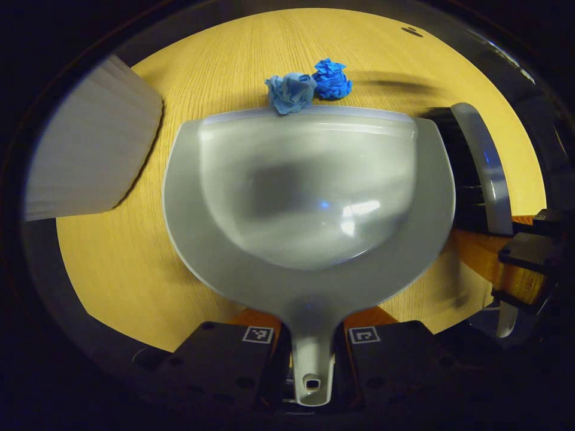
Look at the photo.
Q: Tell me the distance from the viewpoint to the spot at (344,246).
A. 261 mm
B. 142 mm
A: B
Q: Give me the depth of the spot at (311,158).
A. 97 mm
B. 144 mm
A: B
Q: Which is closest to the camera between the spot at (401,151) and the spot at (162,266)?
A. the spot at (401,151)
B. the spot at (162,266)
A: A
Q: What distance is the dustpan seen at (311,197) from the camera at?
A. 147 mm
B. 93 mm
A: A
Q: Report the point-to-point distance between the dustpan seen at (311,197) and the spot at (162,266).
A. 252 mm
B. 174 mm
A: B
